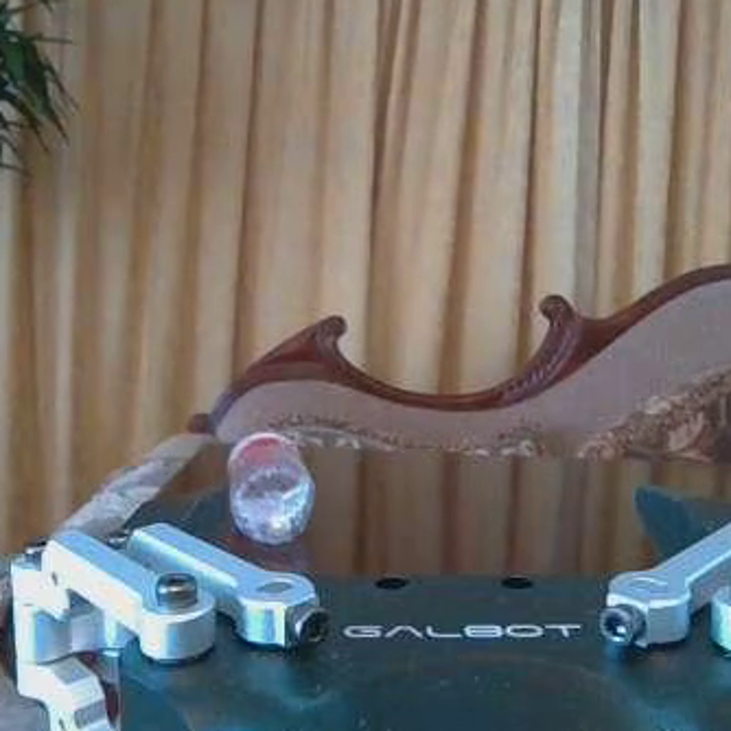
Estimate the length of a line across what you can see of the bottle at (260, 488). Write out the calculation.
Physical size ≈ 6.4 cm
Endpoints: (228, 488), (314, 488)
Size in the image = 314 - 228 = 86 px
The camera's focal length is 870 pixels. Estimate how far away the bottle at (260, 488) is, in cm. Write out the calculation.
Depth = focal length * physical size / size in the image = 870 * 6.4 / 86 = 64.7 cm
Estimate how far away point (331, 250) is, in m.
2.688
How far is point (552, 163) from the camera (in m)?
2.683
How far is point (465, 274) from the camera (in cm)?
271.7
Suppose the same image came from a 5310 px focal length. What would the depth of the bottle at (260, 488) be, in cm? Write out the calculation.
Depth = focal length * physical size / size in the image = 5310 * 6.4 / 86 = 395.2 cm
